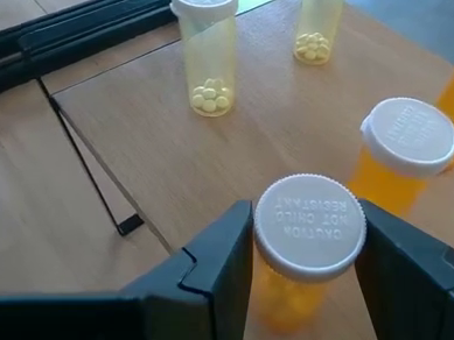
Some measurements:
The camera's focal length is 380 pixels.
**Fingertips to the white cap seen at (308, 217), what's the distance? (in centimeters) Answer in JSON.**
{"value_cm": 1.8}

